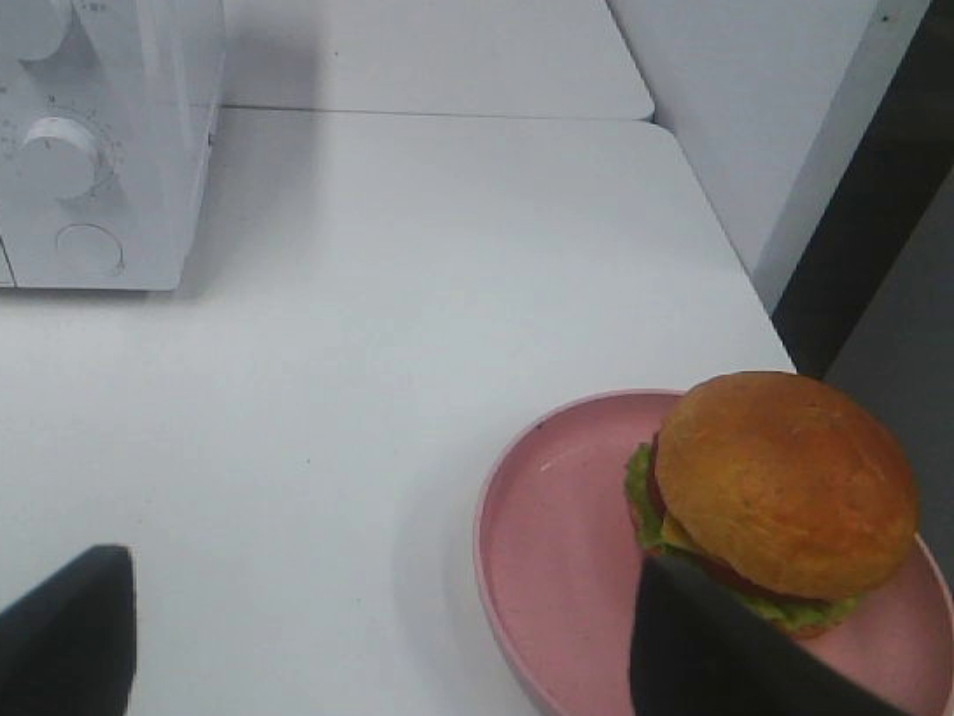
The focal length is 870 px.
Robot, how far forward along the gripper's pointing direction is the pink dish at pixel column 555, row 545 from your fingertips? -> Along where the gripper points, the separation between its tips and the pink dish is 25.0 centimeters.
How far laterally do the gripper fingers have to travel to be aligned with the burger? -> The arm's lateral step to align the jaws with the burger is 14.4 centimeters right.
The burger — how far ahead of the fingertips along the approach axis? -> Projected onto the approach axis, the distance from the fingertips to the burger comes to 18.2 centimeters.
